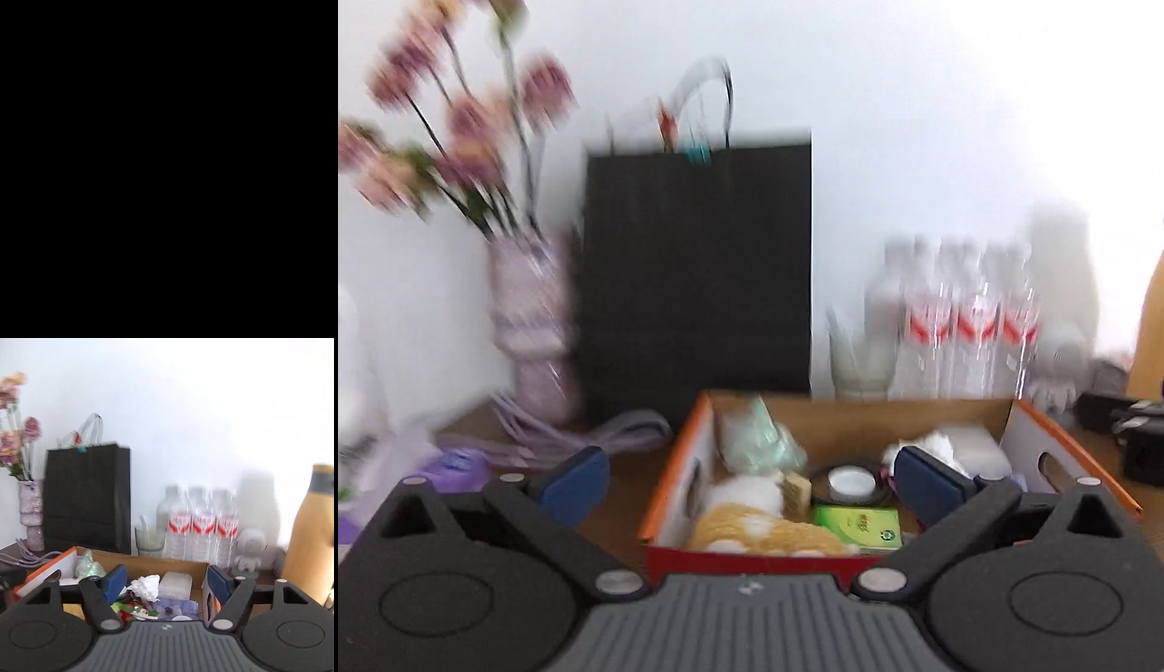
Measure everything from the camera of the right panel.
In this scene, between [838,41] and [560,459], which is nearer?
[560,459]

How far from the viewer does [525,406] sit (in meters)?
0.527

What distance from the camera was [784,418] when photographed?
1.423 feet

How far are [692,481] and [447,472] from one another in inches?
7.65

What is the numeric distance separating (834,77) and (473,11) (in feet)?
1.986

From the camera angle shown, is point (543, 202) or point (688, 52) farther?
point (543, 202)

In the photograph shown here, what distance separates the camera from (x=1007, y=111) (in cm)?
47.7

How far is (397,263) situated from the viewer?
0.608 metres

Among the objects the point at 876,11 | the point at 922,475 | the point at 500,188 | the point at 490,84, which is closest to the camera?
the point at 922,475

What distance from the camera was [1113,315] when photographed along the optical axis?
1.710ft

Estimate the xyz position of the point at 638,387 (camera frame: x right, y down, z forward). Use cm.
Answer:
(-12.5, 5.8, 48.9)

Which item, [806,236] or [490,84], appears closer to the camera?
[806,236]

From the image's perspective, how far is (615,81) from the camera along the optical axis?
51.8cm

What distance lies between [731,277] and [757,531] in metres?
0.268

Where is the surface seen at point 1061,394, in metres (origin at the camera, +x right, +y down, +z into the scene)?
(0.416, 0.079, 0.498)

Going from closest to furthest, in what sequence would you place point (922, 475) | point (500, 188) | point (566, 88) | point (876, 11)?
1. point (922, 475)
2. point (566, 88)
3. point (500, 188)
4. point (876, 11)

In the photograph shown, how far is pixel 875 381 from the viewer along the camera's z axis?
0.522 metres

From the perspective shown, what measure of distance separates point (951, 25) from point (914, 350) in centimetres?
44.6

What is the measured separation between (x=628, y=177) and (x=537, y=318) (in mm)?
194

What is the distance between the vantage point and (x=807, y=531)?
10.40 inches

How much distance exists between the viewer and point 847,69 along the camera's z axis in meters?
0.490

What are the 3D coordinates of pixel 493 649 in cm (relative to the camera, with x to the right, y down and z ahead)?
(-3.3, 3.9, 3.9)

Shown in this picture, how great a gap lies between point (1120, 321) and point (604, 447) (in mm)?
741
